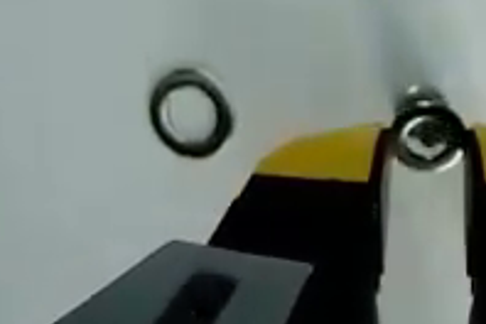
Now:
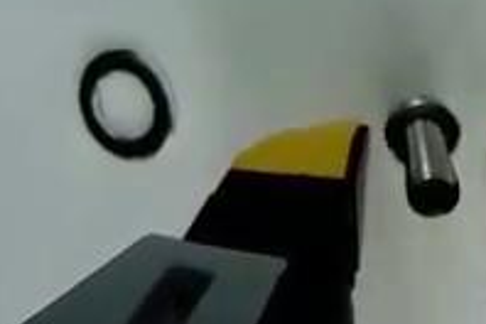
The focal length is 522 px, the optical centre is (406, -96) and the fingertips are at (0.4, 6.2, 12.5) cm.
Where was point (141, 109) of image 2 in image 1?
[205, 116]
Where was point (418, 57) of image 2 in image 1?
[416, 67]
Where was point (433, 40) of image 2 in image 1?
[426, 53]
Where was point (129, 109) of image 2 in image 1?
[195, 117]
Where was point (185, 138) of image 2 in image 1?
[240, 137]
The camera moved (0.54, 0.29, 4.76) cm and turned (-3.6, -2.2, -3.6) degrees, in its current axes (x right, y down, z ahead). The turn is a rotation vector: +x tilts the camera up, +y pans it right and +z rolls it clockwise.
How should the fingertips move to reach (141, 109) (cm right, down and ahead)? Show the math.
Same point in image 1: (205, 116)
Lens distortion: too large to triangulate
Depth by eye ≈ 13.6 cm
Right of the camera ≈ -8.1 cm
Down from the camera ≈ 6.3 cm
Offset = (right, down, depth) - fingertips = (-8.1, 6.3, 13.6) - (0.4, 6.2, 12.5) = (-8.5, 0.1, 1.1) cm
Between the fingers? no
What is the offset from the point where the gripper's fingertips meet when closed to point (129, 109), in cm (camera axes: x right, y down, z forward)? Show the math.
Same point in image 1: (195, 117)
Lens distortion: too large to triangulate
Depth by eye ≈ 13.6 cm
Right of the camera ≈ -8.5 cm
Down from the camera ≈ 6.3 cm
Offset = (right, down, depth) - fingertips = (-8.5, 6.3, 13.6) - (0.4, 6.2, 12.5) = (-8.9, 0.1, 1.1) cm
Between the fingers? no
